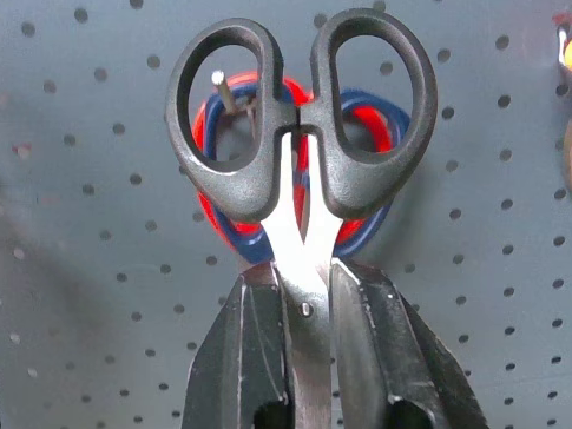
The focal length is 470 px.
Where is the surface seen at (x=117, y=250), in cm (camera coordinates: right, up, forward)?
(-8.6, -1.9, 23.3)

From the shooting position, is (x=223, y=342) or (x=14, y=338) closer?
(x=223, y=342)

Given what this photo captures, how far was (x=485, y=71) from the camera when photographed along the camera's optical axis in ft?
0.69

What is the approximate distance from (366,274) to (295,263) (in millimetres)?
17

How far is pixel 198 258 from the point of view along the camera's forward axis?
0.773 feet

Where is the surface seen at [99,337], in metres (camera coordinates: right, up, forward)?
(-0.104, -0.069, 0.252)

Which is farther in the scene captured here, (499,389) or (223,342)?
(499,389)

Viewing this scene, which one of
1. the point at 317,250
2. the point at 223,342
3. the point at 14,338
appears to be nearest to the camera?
the point at 223,342

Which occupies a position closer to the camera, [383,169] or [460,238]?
[383,169]

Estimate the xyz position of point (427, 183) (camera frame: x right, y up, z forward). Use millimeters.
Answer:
(67, 15, 226)

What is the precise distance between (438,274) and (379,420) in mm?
190

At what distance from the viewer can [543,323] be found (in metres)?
0.26

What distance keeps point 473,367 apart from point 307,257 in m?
0.21

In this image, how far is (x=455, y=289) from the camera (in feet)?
0.82

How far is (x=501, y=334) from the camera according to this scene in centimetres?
26.2

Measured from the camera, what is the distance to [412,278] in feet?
0.80

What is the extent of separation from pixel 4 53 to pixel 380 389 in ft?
0.70

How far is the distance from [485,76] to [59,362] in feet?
0.88

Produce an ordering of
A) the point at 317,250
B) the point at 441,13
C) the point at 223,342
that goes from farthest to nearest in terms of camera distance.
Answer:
the point at 441,13
the point at 317,250
the point at 223,342

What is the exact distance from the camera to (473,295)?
0.25 m

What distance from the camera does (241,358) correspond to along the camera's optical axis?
2.73 inches

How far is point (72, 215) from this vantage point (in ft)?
0.74

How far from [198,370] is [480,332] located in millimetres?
228
